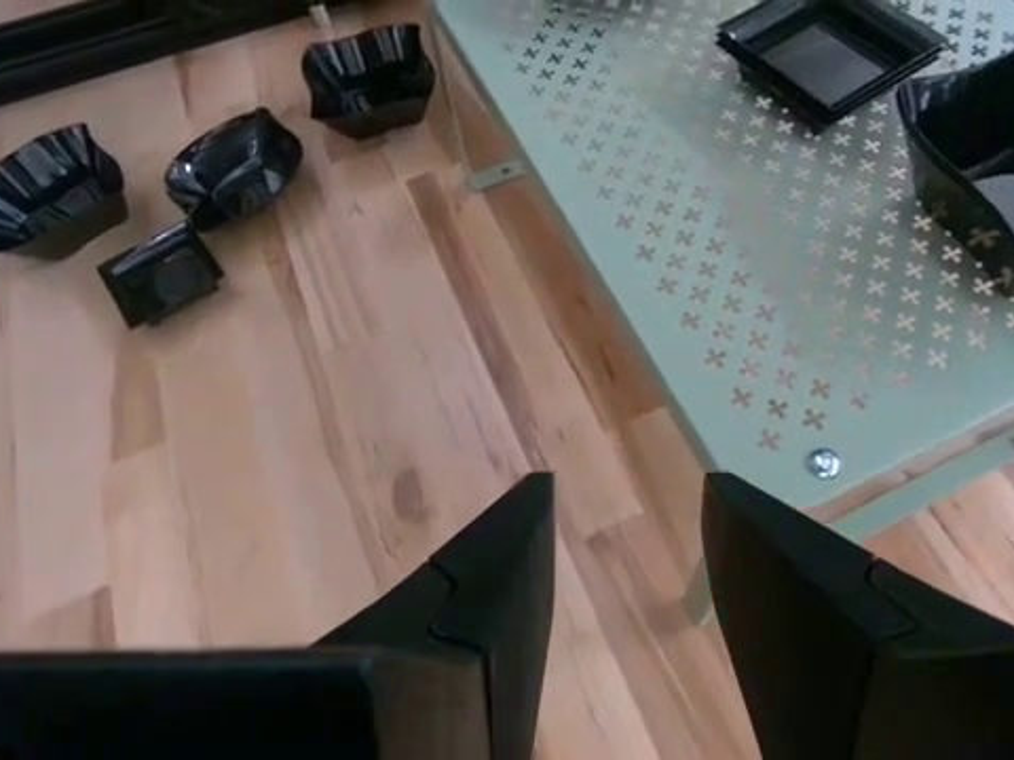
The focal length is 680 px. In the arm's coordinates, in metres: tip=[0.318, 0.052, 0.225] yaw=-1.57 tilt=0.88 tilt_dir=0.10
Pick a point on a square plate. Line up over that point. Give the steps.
Square plate: pixel (824, 51)
Where the gripper would land: (653, 674)
Error right in the image ≈ 0.078 m
Error up in the image ≈ 0.204 m
Image right, in the arm's axes = (cos(yaw), sin(yaw)) = (cos(-1.57), sin(-1.57)) = (0.001, -1.000)
Image up, in the arm's axes = (-sin(yaw), cos(yaw)) = (1.000, 0.001)
Move = error right × image right + error up × image up = 0.078 × (0.001, -1.000) + 0.204 × (1.000, 0.001) = (0.204, -0.078) m
Goal = tip + move = (0.318, 0.052) + (0.204, -0.078) = (0.522, -0.026) m
Distance to move = √(0.204² + (-0.078)²) = 0.218 m
Lined up before the move (within 0.02 m)? 0.218 ≥ 0.02, so no
